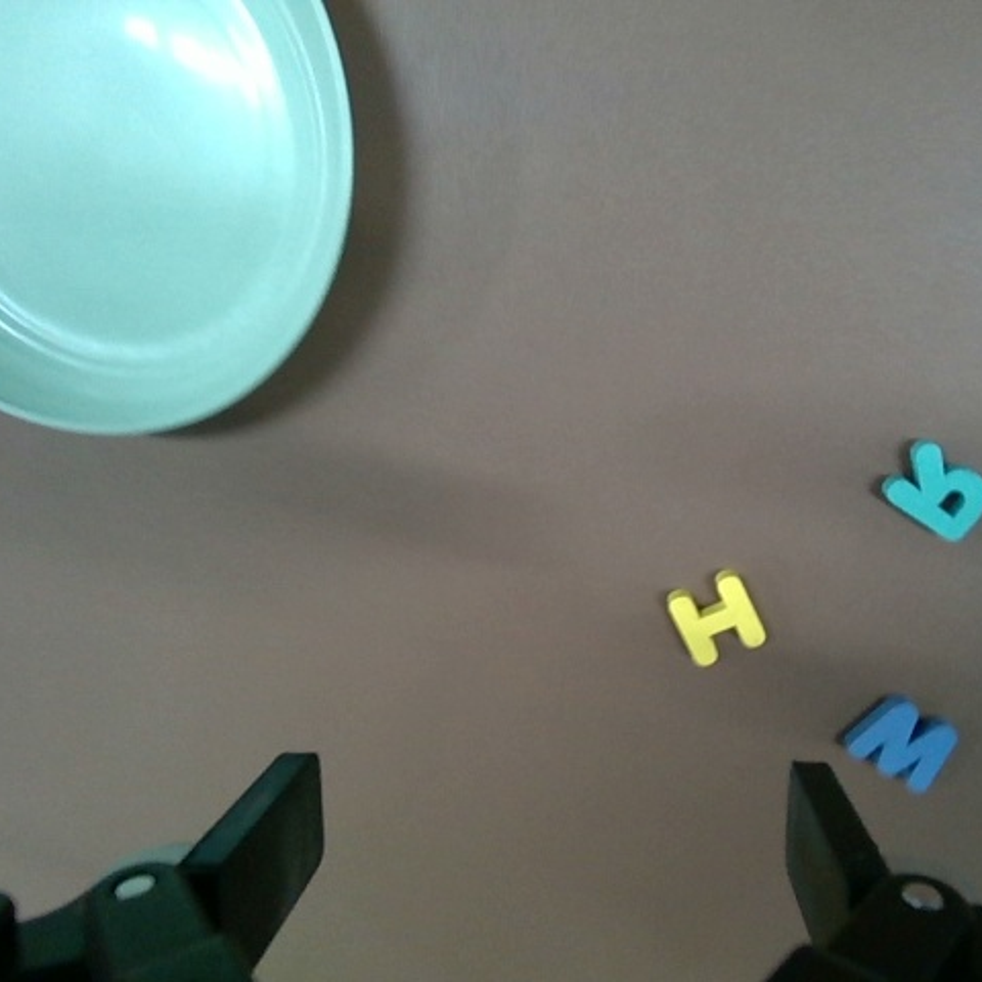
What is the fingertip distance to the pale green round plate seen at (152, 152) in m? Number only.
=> 0.257
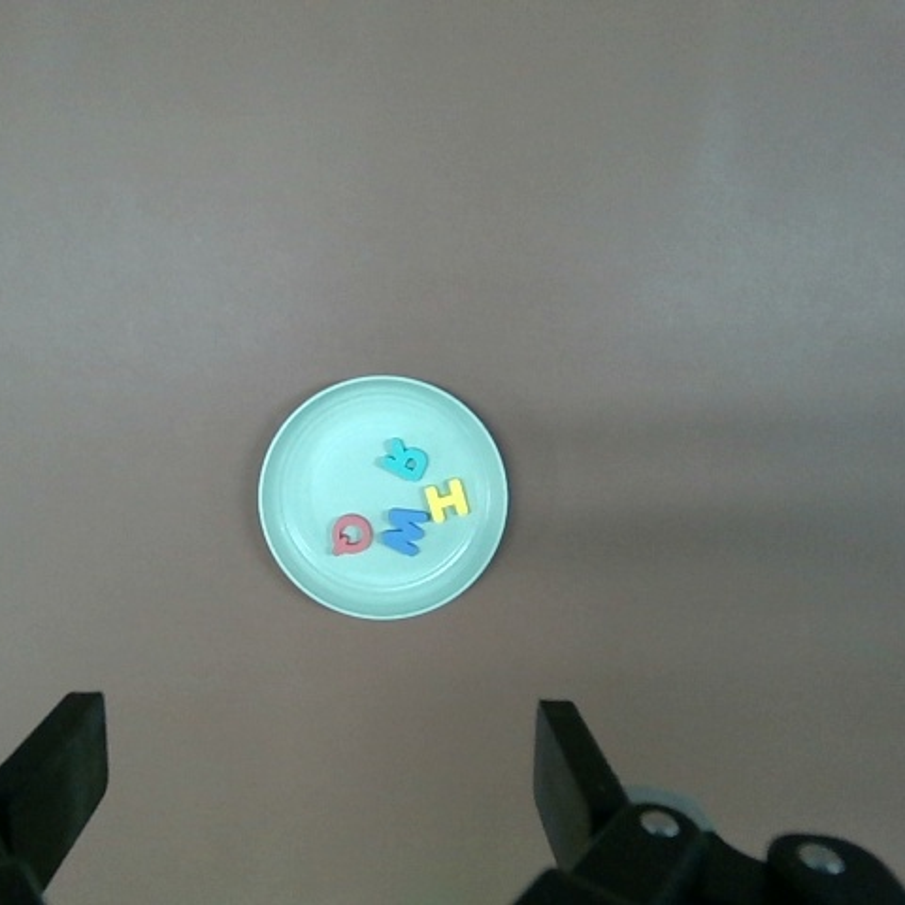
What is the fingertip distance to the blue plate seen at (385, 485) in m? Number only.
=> 0.444
